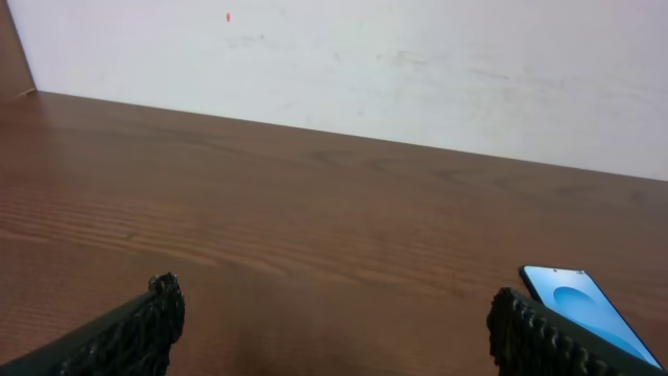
Along the tool axis, the phone sits beyond the tool tip by nineteen centimetres.
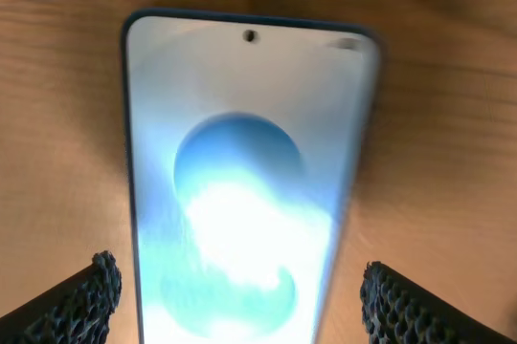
Along the tool axis, the phone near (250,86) sits beyond the tool tip by three centimetres.
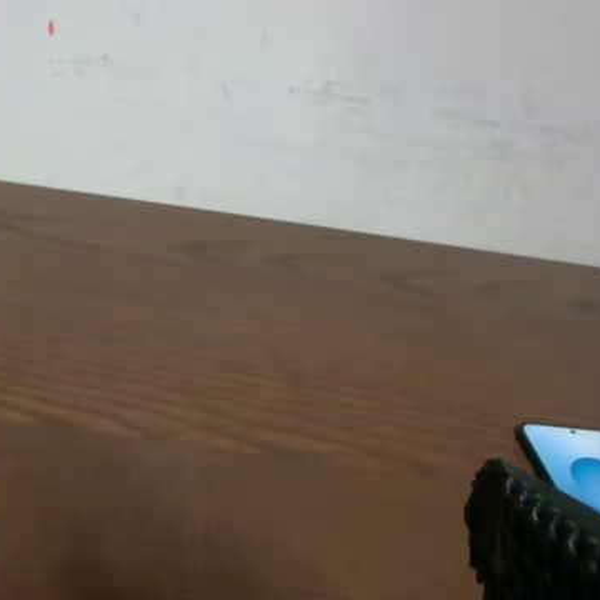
Along the tool axis, the phone sits beyond the tool tip by nineteen centimetres.
